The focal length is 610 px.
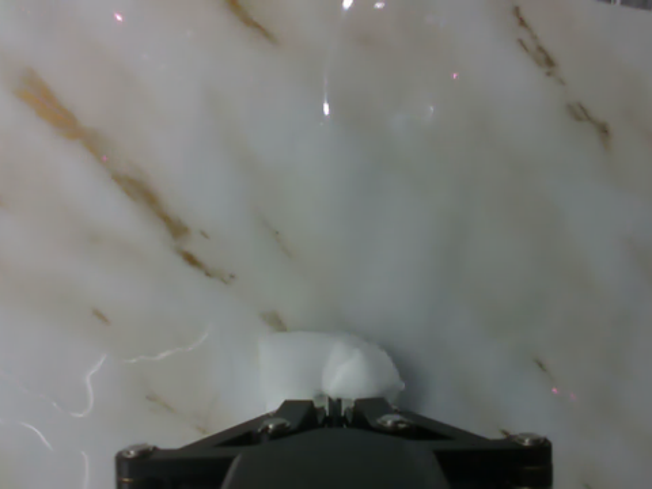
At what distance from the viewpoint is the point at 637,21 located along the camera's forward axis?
26.4 centimetres

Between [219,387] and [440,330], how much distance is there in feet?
0.330

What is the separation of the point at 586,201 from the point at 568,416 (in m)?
0.094

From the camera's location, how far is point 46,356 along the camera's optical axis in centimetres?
27.7

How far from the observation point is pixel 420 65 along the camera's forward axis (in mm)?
269

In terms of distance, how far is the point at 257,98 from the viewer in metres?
0.273

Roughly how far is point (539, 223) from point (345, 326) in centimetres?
9.6

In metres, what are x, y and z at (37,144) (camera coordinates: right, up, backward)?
(-0.128, 0.044, -0.278)

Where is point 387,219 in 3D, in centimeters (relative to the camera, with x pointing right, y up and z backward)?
(2.7, 1.1, -26.9)

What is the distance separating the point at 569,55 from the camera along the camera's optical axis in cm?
26.6

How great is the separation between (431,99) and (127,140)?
13.6 cm

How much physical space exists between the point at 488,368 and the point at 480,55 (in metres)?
0.138

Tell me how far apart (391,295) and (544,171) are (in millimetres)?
86

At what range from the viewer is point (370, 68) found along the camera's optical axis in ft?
0.887

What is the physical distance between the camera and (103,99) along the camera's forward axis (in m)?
0.277

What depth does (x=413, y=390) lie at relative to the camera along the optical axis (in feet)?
0.882

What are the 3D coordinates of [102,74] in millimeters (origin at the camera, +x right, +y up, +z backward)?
(-99, 76, -277)

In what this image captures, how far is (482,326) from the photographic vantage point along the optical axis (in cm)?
26.7
